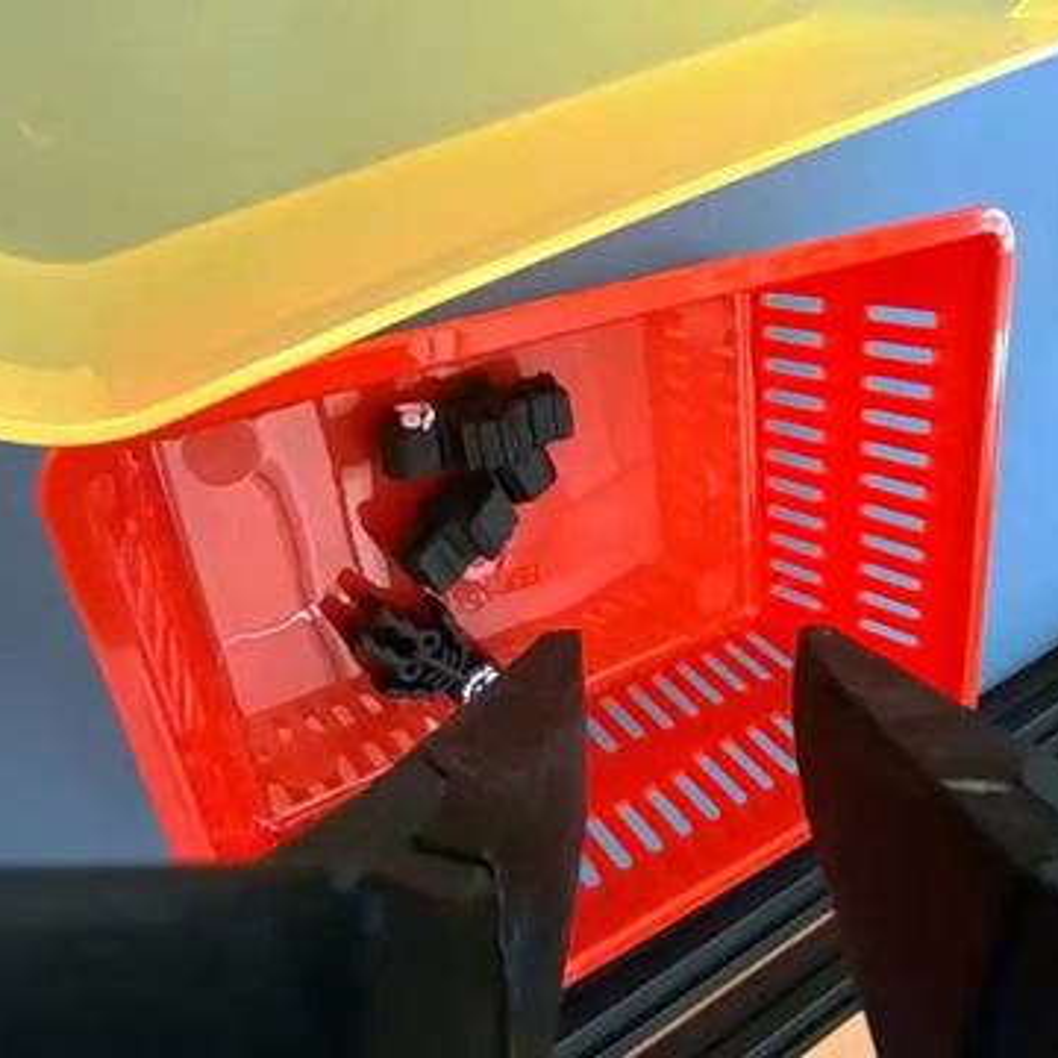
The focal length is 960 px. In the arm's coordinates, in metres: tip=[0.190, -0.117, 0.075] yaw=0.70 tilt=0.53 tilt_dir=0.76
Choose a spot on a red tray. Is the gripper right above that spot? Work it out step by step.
Red tray: pixel (871, 383)
Going straight down, the gripper lands at: (445, 509)
Error right in the picture: about 0.084 m
Error up in the picture: about 0.018 m
Picture right, in the arm's axes = (cos(yaw), sin(yaw)) = (cos(0.70), sin(0.70)) = (0.765, 0.644)
Picture up, in the arm's axes = (-sin(yaw), cos(yaw)) = (-0.644, 0.765)
Move = error right * picture right + error up * picture up = 0.084 * (0.765, 0.644) + 0.018 * (-0.644, 0.765) = (0.053, 0.068) m
New position = tip + move = (0.190, -0.117) + (0.053, 0.068) = (0.243, -0.049) m
Length of the move = sqrt(0.053^2 + 0.068^2) = 0.086 m
Lined up (within 0.02 m)? 0.086 >= 0.02, so no
